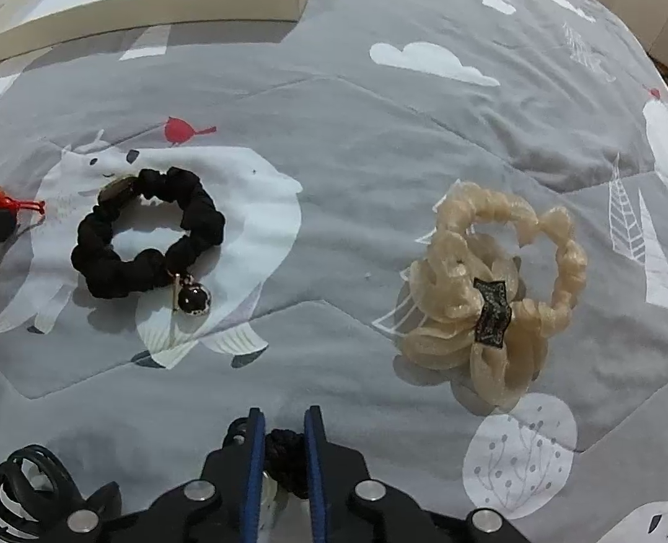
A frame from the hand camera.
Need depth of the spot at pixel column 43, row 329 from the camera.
5.4 inches.
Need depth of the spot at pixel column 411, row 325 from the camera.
5.9 inches.
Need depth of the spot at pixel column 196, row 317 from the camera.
5.7 inches.
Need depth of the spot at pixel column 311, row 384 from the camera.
5.5 inches.
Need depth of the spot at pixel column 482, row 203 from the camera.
5.7 inches.
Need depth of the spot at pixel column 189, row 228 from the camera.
5.8 inches.
